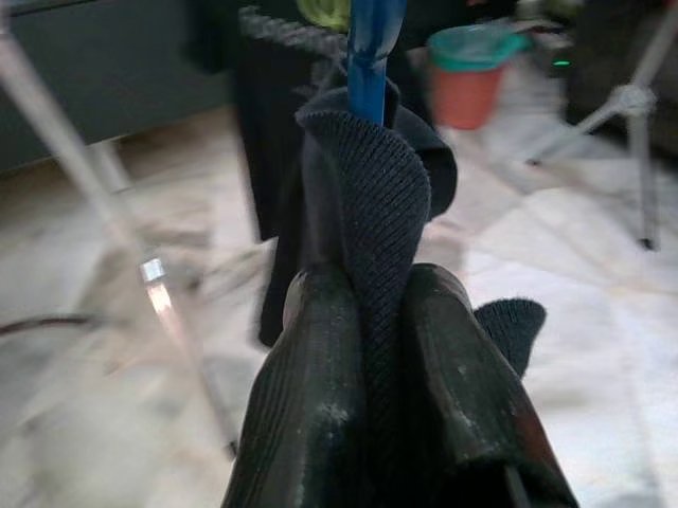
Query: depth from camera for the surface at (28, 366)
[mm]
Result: 905 mm
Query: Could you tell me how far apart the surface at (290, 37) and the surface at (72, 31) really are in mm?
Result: 677 mm
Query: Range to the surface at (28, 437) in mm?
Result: 819 mm
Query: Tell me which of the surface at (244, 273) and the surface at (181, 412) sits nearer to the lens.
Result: The surface at (181, 412)
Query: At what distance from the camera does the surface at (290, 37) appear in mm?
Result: 531 mm
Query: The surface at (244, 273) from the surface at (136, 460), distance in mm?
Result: 454 mm
